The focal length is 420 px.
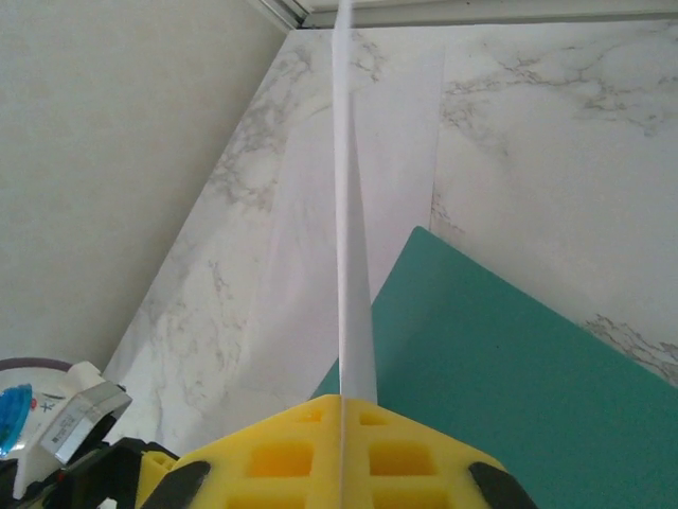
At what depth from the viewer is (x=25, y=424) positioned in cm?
56.7

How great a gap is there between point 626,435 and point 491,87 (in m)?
0.235

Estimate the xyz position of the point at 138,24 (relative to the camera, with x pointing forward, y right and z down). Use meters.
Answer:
(0.544, -0.264, -0.307)

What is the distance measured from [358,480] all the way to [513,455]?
0.186m

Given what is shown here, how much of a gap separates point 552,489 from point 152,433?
0.447 metres

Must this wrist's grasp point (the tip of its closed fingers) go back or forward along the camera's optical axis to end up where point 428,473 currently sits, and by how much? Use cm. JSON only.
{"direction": "back", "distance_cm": 2.5}

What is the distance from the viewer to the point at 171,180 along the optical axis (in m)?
0.646

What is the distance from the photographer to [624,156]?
22.0cm

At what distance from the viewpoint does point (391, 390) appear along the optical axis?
0.273 m

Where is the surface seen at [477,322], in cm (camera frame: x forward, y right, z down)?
(24.6, 8.2, 3.8)

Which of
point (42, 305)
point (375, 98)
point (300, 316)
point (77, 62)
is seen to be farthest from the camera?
point (42, 305)

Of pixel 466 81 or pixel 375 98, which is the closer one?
pixel 466 81

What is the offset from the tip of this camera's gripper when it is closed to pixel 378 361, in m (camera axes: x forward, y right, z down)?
(0.195, 0.027, 0.035)

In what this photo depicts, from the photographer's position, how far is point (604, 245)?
212mm

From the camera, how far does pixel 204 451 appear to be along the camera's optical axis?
0.067 meters

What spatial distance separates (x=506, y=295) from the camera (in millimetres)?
239

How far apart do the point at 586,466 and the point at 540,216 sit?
13.0 centimetres

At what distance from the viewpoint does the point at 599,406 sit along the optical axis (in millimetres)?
190

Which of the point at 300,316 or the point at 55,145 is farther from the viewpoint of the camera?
the point at 55,145

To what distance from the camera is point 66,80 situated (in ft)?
1.730

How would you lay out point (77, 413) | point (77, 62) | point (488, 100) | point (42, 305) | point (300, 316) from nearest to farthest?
point (77, 413) → point (488, 100) → point (300, 316) → point (77, 62) → point (42, 305)

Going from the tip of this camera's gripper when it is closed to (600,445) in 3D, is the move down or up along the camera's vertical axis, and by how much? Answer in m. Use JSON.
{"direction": "down", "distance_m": 0.048}

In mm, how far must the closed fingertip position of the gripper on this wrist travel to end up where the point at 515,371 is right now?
161

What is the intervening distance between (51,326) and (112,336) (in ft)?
0.295

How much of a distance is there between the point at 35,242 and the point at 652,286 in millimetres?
693

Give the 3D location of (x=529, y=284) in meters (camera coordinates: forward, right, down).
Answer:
(0.234, 0.107, 0.015)
